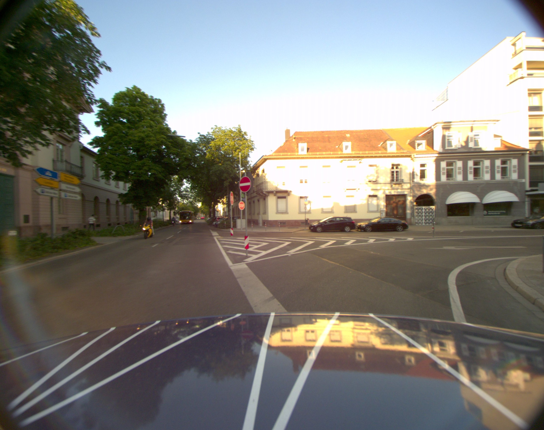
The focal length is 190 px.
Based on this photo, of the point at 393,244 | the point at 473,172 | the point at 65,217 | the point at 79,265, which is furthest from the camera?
the point at 473,172

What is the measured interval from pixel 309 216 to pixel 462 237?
13031 millimetres

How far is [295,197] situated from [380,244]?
1298 centimetres

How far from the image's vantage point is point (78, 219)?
64.5 ft

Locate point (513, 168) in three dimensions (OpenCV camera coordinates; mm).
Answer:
(27360, -5495, 21698)

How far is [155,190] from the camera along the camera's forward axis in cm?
2357

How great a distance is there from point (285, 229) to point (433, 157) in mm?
18983

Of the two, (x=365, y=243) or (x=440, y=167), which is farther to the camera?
(x=440, y=167)

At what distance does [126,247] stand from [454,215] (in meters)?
33.4

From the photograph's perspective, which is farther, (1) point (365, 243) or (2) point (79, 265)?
(1) point (365, 243)

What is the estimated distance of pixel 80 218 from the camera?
2005 centimetres

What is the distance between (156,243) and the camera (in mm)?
12399

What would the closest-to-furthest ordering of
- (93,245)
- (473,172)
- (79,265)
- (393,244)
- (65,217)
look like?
(79,265)
(393,244)
(93,245)
(65,217)
(473,172)

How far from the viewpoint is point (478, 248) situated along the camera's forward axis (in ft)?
31.7

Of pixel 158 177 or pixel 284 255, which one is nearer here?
pixel 284 255

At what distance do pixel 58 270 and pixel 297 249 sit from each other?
29.6 feet

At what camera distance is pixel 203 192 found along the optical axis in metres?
34.6

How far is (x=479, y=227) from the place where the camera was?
64.4 ft

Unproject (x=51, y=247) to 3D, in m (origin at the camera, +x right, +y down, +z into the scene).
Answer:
(-10.84, 1.46, 9.34)

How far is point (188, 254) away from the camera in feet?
27.8

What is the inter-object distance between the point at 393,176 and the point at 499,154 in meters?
10.4

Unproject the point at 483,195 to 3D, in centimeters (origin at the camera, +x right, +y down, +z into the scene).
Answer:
(2414, -251, 2193)

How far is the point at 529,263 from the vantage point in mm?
6218
